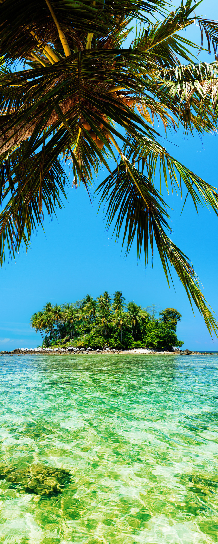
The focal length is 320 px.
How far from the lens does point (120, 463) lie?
2.76 metres

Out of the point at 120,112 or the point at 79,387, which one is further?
the point at 79,387

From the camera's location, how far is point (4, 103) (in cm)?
352

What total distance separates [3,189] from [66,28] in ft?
6.87

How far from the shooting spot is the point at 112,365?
47.6ft

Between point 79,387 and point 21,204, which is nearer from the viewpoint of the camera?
point 21,204

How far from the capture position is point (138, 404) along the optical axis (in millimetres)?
5157

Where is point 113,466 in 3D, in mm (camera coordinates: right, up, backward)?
(40, -1686, -2700)

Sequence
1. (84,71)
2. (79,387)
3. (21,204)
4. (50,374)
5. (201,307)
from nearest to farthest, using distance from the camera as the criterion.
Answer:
(84,71) → (201,307) → (21,204) → (79,387) → (50,374)

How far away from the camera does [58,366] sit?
14454 mm

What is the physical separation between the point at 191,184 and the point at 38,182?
81.1 inches

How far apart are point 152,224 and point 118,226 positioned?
0.79 meters

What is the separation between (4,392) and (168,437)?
4.10m

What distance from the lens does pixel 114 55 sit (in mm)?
2526

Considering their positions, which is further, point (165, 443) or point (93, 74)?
point (165, 443)

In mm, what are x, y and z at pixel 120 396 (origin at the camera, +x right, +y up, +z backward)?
(223, -2345, -5876)

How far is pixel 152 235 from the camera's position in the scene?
4001mm

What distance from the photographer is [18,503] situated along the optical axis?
84.7 inches

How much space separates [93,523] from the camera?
194cm

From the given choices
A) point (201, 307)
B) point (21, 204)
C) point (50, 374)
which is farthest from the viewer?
point (50, 374)

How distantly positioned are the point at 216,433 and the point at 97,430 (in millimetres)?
1411

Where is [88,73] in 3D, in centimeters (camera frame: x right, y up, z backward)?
(-17, 166, -267)

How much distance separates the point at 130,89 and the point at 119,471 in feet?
11.8
